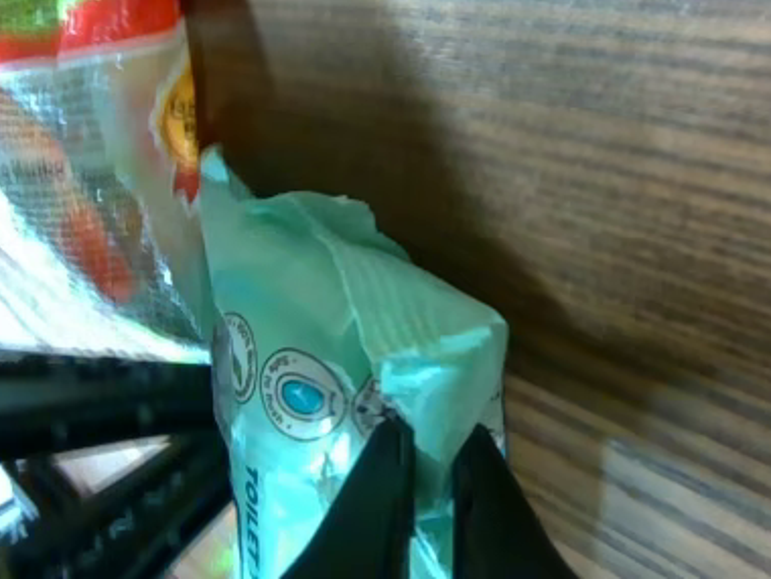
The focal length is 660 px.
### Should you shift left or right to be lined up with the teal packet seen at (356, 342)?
I'm going with left.

